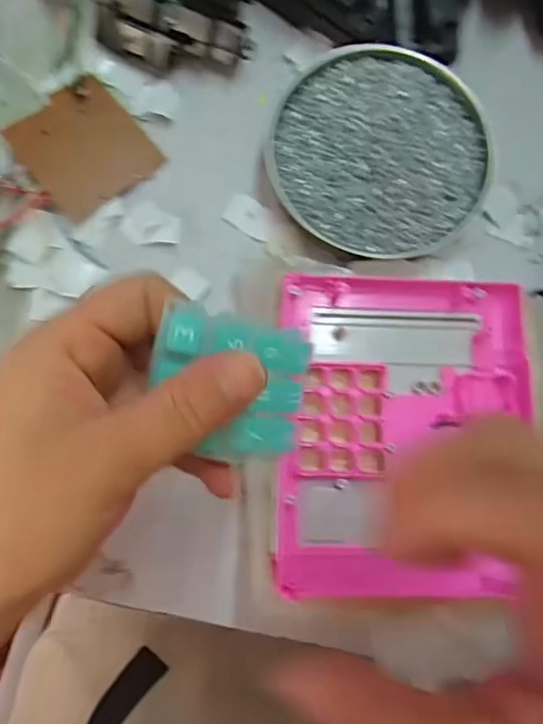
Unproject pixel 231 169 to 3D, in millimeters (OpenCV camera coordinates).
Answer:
(-26, -123, 342)

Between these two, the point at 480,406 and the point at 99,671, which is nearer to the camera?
the point at 480,406

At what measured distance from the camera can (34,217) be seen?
322mm

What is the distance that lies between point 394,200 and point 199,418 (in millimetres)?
229

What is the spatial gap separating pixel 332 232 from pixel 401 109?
0.090 m

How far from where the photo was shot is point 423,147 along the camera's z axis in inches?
13.06

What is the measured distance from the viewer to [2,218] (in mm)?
317

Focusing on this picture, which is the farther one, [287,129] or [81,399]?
[287,129]

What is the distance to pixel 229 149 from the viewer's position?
0.343m

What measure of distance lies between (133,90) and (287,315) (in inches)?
7.32

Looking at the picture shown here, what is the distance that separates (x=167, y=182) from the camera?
0.339 m

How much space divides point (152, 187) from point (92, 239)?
50mm

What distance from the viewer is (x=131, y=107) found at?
1.111 ft

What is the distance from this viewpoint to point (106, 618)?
385 mm

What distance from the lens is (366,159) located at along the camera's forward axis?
338mm

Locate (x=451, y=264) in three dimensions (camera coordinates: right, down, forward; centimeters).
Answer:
(11.1, -6.0, 32.9)

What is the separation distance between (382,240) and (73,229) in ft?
0.616

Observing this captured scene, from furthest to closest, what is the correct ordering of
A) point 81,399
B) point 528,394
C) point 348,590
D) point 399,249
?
point 399,249, point 528,394, point 348,590, point 81,399

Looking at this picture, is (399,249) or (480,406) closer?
(480,406)

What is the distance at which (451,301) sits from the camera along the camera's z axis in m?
0.300

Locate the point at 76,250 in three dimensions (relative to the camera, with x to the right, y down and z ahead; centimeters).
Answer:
(-11.9, -6.8, 32.6)

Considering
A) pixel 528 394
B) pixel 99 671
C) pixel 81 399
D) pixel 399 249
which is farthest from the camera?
pixel 99 671

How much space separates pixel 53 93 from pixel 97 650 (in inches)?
14.60
